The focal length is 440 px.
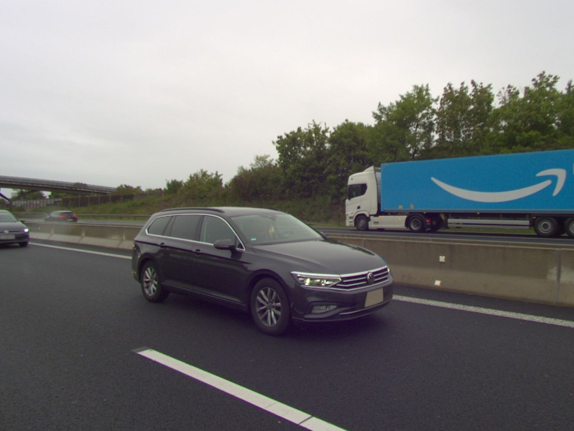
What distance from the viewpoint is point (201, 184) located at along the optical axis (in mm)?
61147

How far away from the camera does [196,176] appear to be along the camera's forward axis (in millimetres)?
63057

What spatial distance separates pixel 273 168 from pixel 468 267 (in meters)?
44.1

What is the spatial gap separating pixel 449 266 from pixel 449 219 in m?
16.9

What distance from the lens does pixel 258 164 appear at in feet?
177

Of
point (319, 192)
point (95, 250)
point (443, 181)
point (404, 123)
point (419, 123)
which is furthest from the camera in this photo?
point (319, 192)

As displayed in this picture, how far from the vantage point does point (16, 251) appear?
16962mm

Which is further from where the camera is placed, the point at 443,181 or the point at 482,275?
the point at 443,181

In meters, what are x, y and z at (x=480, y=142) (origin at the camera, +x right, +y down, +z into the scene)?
(14.52, -5.29, 31.75)

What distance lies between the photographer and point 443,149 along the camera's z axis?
118ft

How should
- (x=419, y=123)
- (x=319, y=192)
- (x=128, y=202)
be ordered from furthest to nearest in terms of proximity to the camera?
(x=128, y=202) → (x=319, y=192) → (x=419, y=123)

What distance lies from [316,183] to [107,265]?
31.9m

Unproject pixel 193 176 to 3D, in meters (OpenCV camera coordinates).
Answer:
(-13.21, -5.42, 63.14)

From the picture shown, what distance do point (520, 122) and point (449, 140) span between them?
6784 millimetres

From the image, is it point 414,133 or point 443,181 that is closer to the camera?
point 443,181

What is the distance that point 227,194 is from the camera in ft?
177

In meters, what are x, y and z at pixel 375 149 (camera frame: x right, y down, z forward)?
(7.35, -5.31, 35.65)

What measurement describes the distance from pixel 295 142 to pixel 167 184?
1203 inches

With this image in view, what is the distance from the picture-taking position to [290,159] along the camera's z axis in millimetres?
45606

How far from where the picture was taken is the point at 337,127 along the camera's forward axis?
41.1 m

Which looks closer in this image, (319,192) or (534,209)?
(534,209)

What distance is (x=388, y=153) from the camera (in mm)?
39504

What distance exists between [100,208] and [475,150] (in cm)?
6525
